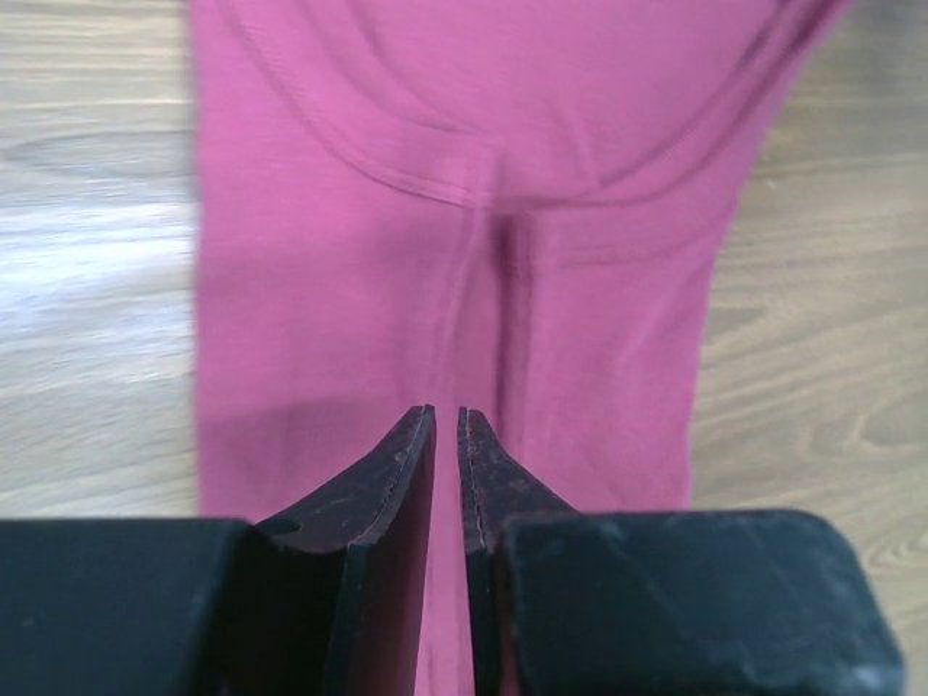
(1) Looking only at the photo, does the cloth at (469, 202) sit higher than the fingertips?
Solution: yes
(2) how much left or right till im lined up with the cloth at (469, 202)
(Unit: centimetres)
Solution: right 0.6 cm
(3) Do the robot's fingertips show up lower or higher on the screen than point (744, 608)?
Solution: higher
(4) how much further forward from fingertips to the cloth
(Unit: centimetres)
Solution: 8.1 cm
